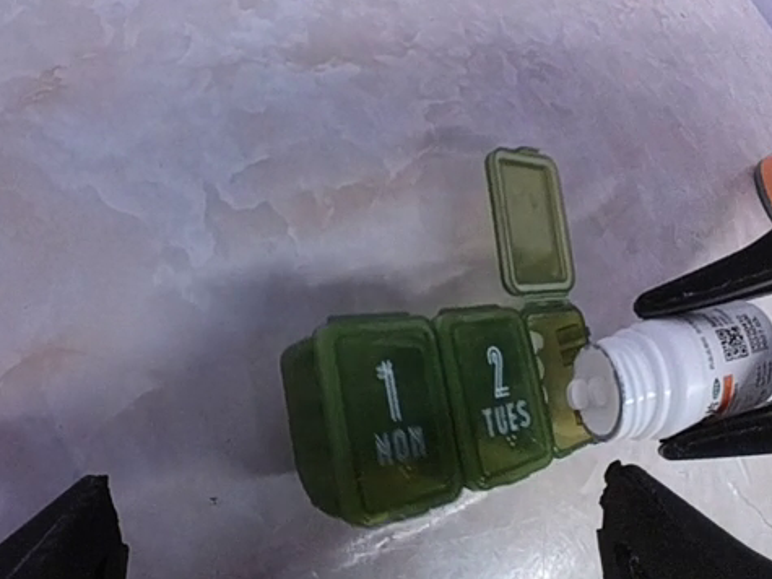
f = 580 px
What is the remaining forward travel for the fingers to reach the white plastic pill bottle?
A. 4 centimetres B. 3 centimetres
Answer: B.
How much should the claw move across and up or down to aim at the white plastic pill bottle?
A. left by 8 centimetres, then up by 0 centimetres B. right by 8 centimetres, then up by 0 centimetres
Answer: B.
